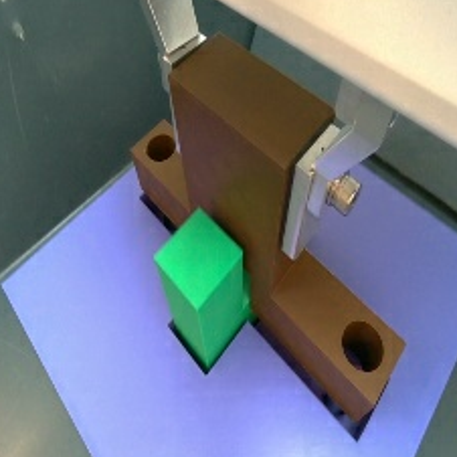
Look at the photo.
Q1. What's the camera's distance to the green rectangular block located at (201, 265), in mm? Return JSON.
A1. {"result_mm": 144}

